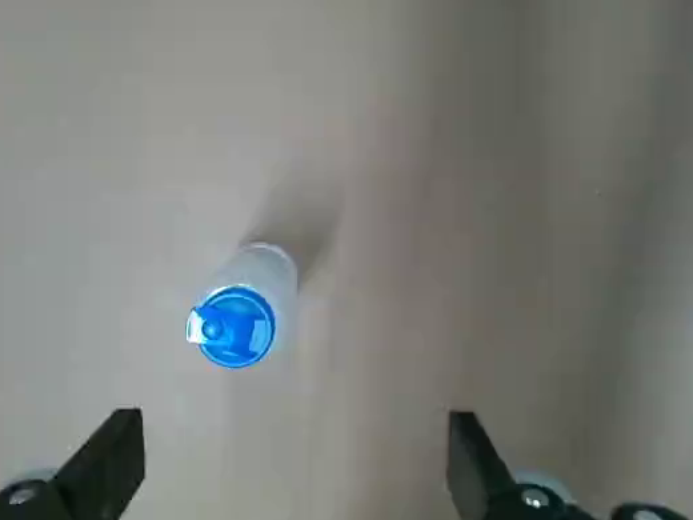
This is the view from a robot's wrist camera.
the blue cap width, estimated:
6 centimeters
